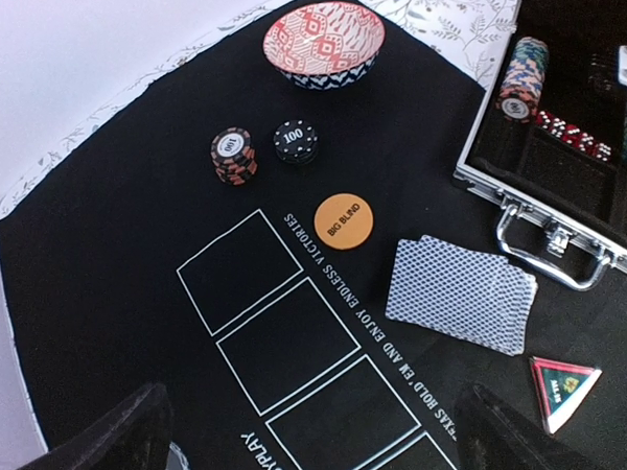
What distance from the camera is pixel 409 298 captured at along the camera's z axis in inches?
9.49

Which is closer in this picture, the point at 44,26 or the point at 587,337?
the point at 587,337

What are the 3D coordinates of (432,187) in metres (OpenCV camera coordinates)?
(0.102, -0.040, 0.293)

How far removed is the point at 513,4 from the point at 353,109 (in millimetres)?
302

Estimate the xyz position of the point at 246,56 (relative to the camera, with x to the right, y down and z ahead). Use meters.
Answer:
(-0.081, -0.215, 0.388)

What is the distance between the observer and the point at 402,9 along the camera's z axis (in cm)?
37.9

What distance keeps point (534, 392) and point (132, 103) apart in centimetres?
53.0

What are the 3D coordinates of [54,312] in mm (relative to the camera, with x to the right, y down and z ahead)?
(-283, 87, 314)

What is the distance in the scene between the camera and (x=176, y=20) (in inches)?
15.17

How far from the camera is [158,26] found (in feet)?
1.239

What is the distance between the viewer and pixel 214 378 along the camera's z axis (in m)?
0.268

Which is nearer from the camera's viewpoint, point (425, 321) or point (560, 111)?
point (425, 321)

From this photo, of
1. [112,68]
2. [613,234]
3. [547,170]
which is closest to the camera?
[613,234]

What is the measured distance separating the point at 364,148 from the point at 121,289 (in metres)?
0.267

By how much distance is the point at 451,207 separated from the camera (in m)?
0.283

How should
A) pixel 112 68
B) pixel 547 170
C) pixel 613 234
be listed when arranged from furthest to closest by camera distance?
pixel 112 68
pixel 547 170
pixel 613 234

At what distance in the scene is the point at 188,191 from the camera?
33.3cm

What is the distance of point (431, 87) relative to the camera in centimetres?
32.9

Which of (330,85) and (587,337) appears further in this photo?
(330,85)

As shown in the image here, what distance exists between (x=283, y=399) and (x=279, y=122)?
25.5 centimetres

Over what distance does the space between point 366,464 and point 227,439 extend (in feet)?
0.363

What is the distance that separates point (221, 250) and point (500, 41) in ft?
1.277

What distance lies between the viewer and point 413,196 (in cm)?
29.2
